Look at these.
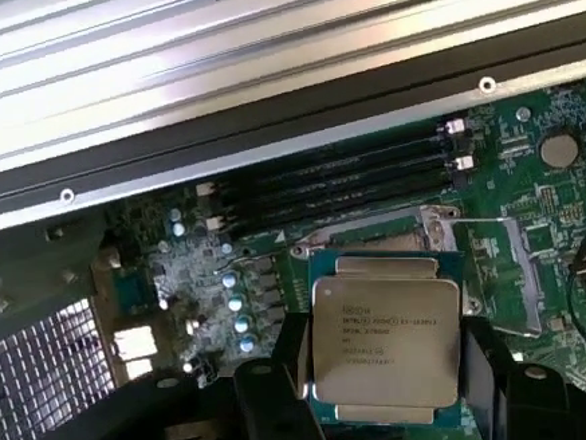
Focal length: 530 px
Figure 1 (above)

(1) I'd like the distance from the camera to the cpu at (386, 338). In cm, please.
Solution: The depth is 13.9 centimeters.
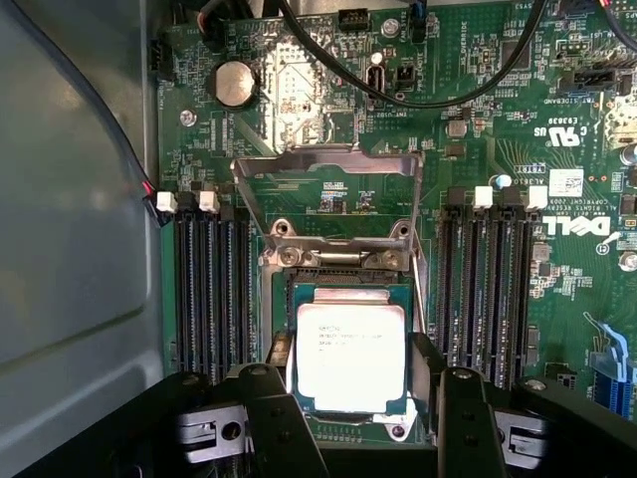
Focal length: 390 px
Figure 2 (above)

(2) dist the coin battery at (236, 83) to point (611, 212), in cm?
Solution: Estimated: 17.2 centimeters.
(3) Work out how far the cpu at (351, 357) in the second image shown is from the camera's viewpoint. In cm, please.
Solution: Roughly 14.7 centimeters from the viewpoint.
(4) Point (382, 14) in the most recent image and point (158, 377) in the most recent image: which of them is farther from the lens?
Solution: Point (158, 377) in the most recent image.
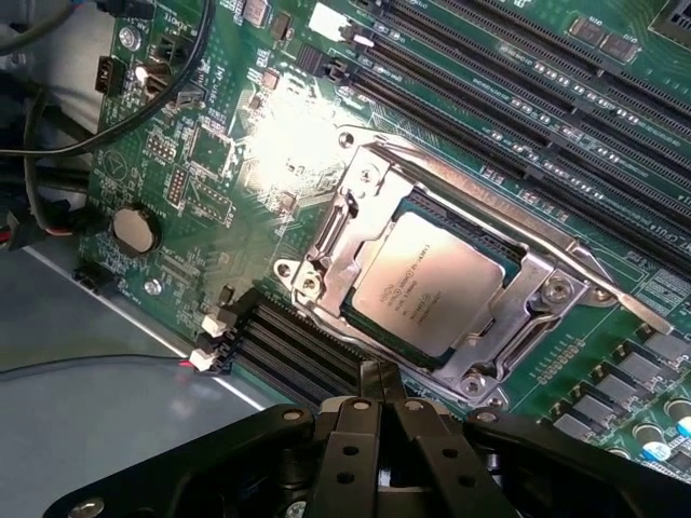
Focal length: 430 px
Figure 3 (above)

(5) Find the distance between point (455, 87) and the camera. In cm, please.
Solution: Maybe 12.3 centimeters.
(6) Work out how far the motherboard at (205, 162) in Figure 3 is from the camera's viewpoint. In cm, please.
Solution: The motherboard at (205, 162) in Figure 3 sits about 16.2 centimeters away.
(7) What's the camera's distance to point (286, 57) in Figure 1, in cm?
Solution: I'd say 33.5 centimeters.
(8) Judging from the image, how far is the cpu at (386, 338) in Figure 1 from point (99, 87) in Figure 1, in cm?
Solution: roughly 29.8 centimeters
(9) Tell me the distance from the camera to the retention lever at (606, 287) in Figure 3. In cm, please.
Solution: Roughly 12.9 centimeters.
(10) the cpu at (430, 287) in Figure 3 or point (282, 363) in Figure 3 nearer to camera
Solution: The nearer one is the cpu at (430, 287) in Figure 3.
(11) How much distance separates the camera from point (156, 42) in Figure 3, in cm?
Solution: Somewhere near 15.0 centimeters.
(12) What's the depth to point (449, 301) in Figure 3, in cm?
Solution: 14.2 centimeters from the camera.
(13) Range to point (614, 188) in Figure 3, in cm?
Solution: 11.9 centimeters, roughly.
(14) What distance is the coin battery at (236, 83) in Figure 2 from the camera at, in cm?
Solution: 17.9 centimeters, roughly.
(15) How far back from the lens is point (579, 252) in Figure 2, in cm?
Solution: Point (579, 252) in Figure 2 sits about 16.6 centimeters away.
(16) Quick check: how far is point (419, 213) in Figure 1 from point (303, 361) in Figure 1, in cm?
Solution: Somewhere around 19.4 centimeters.
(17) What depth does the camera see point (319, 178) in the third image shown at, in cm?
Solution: It's about 14.9 centimeters away.
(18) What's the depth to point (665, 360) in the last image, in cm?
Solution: Roughly 13.1 centimeters from the viewpoint.
